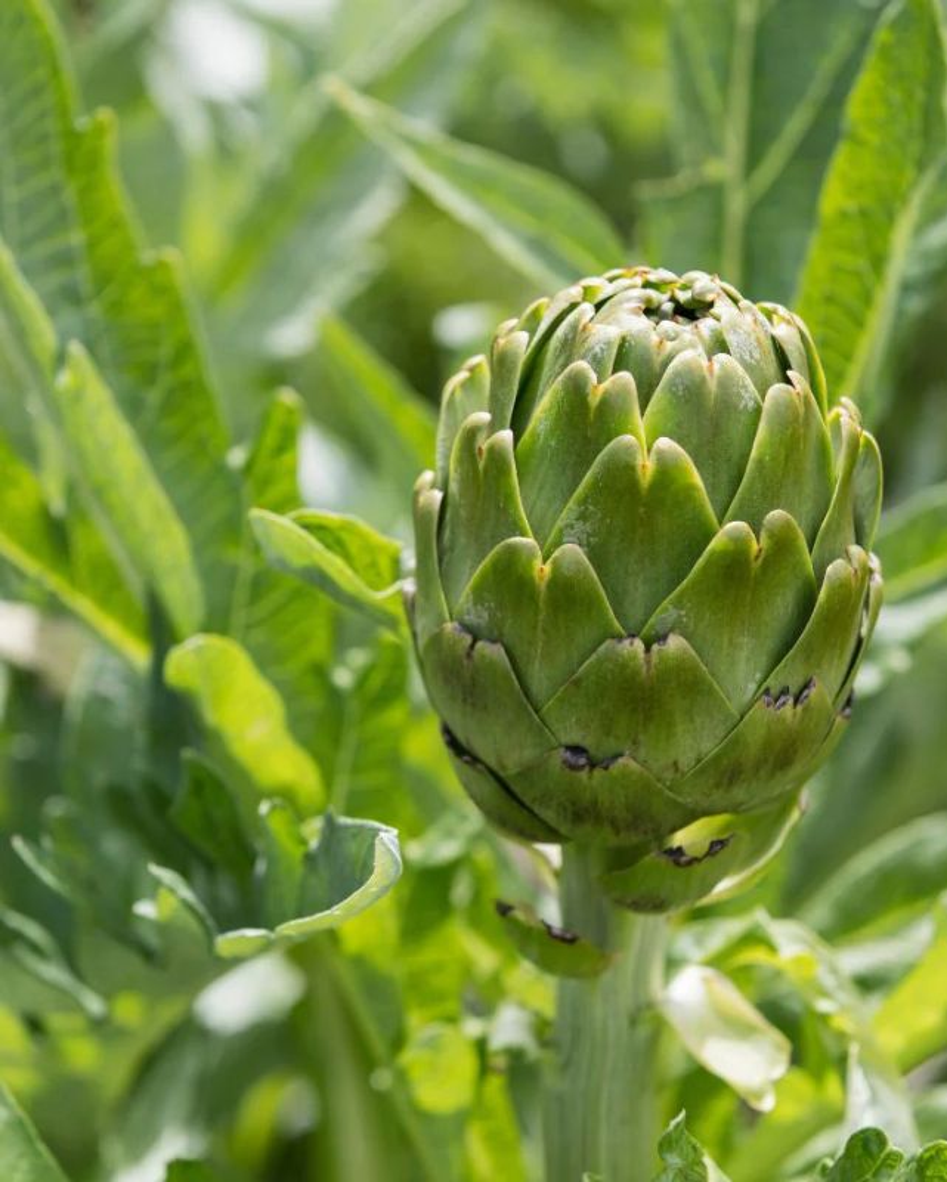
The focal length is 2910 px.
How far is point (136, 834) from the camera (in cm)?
65.0
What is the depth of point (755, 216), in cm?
70.1
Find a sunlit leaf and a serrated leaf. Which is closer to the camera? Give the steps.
Sunlit leaf: pixel (495, 197), depth ~ 70.2 cm
Serrated leaf: pixel (126, 491), depth ~ 63.3 cm
Depths: 63.3 < 70.2
Closer: serrated leaf
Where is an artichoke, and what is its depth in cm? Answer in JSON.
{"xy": [646, 578], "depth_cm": 51.9}
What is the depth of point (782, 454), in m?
0.520
